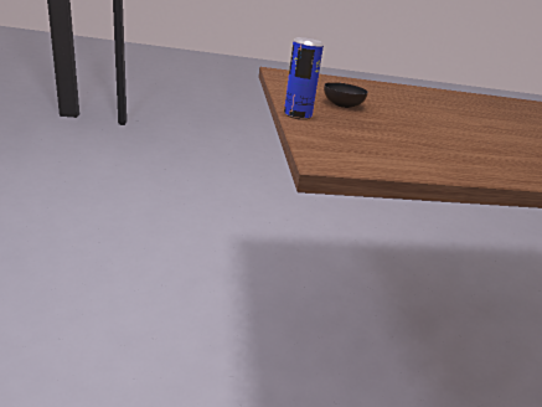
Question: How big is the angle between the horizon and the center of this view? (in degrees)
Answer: 27 degrees

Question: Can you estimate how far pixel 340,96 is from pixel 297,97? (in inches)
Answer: 6 inches

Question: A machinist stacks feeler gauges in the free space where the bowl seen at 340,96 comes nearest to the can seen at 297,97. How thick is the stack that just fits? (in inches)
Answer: 3 inches

